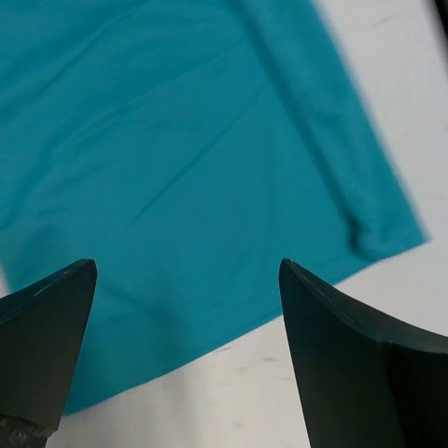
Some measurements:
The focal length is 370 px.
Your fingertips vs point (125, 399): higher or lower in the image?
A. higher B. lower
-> A
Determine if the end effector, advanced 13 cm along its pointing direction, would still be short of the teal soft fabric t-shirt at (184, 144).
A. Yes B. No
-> A
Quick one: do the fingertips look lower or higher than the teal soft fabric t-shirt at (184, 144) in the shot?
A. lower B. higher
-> A
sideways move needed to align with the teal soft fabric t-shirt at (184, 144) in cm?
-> Left: 1 cm
